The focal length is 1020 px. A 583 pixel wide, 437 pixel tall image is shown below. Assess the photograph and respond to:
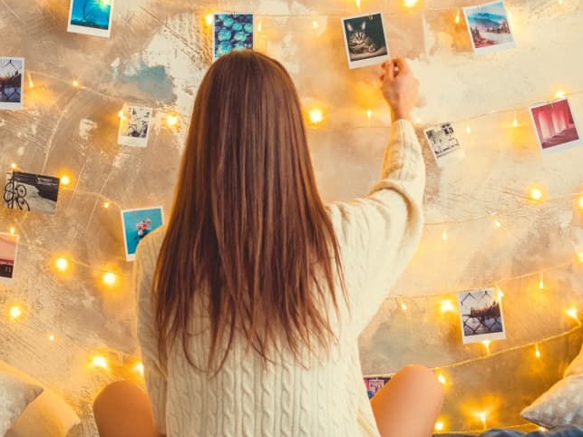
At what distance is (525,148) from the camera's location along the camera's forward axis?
2616 mm

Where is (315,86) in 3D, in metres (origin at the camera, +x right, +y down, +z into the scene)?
(0.06, -0.34, 2.60)

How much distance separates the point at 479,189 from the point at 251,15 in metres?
0.72

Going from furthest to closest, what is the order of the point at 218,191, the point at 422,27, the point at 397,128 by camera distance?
the point at 422,27 > the point at 397,128 > the point at 218,191

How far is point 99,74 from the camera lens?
255 centimetres

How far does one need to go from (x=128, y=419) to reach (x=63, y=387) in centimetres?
50

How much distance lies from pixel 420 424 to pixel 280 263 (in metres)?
0.53

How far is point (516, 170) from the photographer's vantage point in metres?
2.62

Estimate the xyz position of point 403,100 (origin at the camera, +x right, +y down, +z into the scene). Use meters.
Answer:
(0.26, -0.27, 2.38)

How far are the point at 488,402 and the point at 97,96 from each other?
1.25 meters

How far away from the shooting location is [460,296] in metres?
2.62

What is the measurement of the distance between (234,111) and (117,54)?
2.80 feet

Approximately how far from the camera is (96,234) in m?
2.56

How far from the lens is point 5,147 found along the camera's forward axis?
2532mm

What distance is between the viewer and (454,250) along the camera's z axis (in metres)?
2.62

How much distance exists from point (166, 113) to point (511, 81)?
2.87 ft

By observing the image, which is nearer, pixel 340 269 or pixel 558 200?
pixel 340 269

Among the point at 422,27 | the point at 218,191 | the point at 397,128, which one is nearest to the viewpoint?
the point at 218,191

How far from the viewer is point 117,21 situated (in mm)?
2543

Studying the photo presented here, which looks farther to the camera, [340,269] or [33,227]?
[33,227]

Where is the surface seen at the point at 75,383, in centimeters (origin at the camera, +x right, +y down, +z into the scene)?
(-54, 41, 255)

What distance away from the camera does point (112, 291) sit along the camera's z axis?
2.56 metres
